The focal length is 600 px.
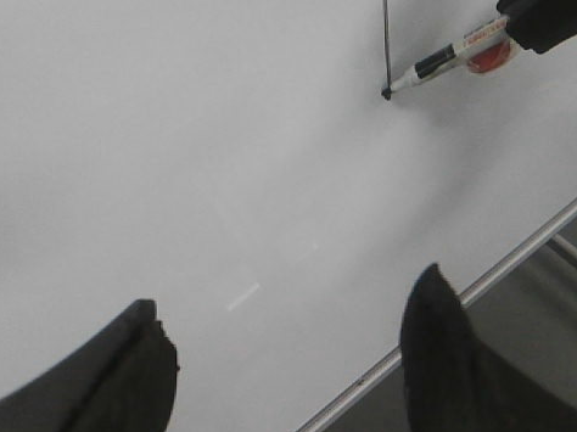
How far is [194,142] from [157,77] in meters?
0.045

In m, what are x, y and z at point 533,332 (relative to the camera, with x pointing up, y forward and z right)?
(-0.239, 1.236, 0.502)

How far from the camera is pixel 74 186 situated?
1.096 ft

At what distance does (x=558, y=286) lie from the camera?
1.289 metres

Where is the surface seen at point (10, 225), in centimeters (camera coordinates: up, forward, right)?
(-0.5, 32.2, -14.9)

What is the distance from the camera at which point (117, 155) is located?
0.341m

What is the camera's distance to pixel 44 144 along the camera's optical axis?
320 millimetres

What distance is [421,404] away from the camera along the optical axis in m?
0.109

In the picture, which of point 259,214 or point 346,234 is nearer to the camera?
point 259,214

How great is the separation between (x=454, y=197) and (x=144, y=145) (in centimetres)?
25.9

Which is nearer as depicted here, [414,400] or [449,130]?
[414,400]

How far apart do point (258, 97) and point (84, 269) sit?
14.8 cm

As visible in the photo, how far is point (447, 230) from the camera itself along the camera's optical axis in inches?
19.27

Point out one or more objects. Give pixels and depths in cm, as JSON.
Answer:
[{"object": "marker", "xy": [451, 57], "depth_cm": 36.8}]

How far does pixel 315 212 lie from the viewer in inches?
16.58

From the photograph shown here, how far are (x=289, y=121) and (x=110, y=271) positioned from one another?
0.148 m

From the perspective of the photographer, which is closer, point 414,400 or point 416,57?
point 414,400

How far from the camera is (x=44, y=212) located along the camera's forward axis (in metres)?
0.330
